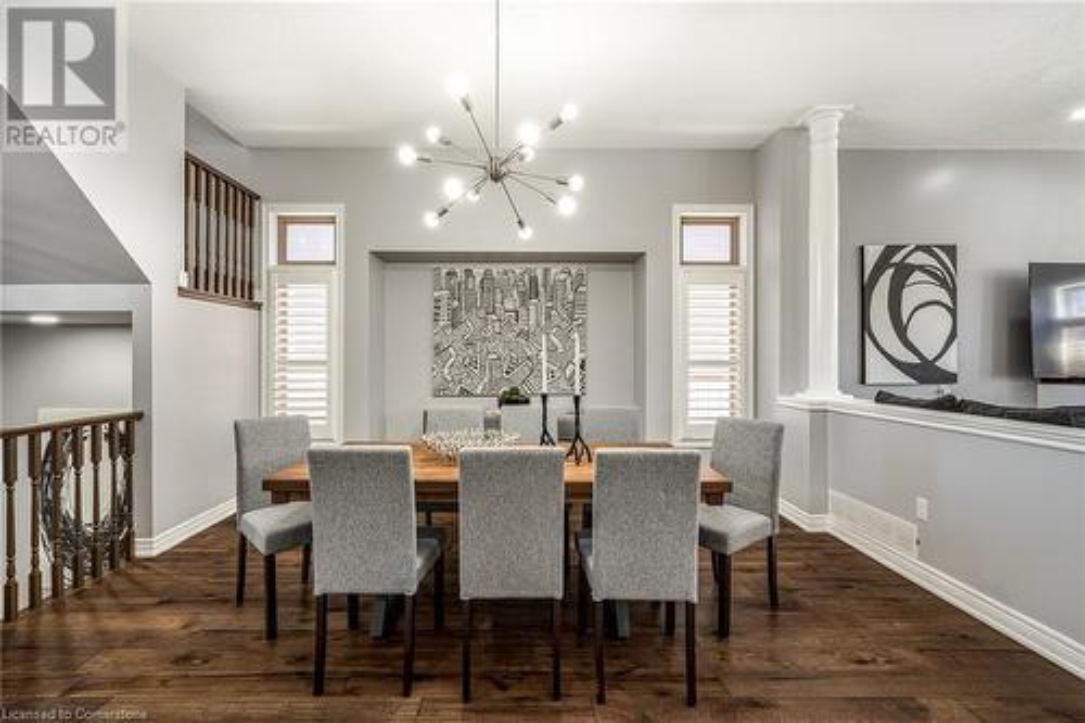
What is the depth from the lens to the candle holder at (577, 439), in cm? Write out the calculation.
Edge pixels: (578, 394), (578, 464)
Real size across the line of sight ≈ 34.6 cm
Size in pixels = 464 - 394 = 70 px
Focal length ≈ 550 px
Depth = focal length × real size / size in pixels = 550 × 34.6 / 70 = 271.9 cm
